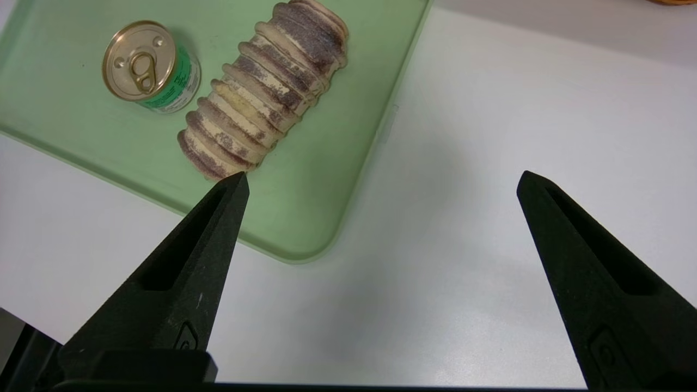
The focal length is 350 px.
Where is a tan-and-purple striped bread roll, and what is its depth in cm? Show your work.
Location: (274, 82)
Edges: (232, 63), (299, 120)
Span in pixels = sqrt((299 - 232)^2 + (120 - 63)^2) = 88 px
Physical span: about 6.2 cm
Depth = focal length * physical span / span in pixels = 350 * 6.2 / 88 = 24.7 cm
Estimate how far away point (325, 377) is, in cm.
25.3
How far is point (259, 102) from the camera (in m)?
0.25
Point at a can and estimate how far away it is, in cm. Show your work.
Location: (151, 68)
Edges: (138, 103), (166, 29)
Span in pixels = sqrt((166 - 138)^2 + (103 - 29)^2) = 79 px
Physical span: about 6.2 cm
Depth = focal length * physical span / span in pixels = 350 * 6.2 / 79 = 27.5 cm
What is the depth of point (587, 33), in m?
0.25
